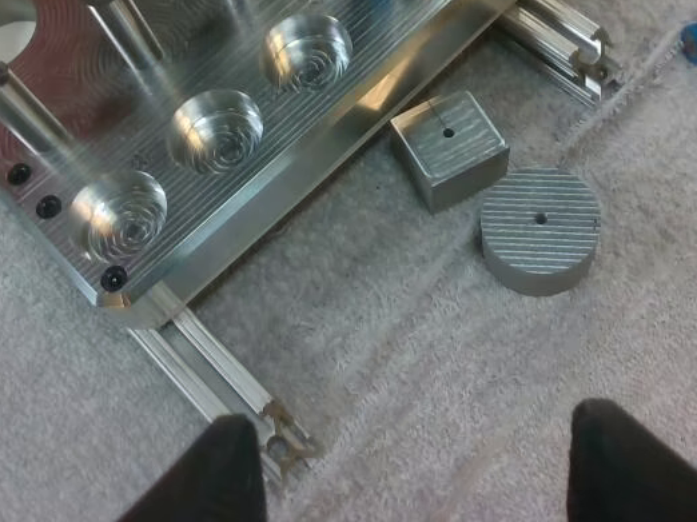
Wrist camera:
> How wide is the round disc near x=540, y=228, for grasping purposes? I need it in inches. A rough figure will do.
around 2 inches
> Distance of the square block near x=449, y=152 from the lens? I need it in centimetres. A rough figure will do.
around 36 centimetres
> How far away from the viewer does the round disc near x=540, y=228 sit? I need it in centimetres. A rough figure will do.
around 34 centimetres
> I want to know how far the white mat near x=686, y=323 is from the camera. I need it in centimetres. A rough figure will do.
around 34 centimetres
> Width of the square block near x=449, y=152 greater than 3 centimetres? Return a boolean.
true
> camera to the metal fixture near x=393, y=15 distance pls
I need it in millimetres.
around 354 millimetres
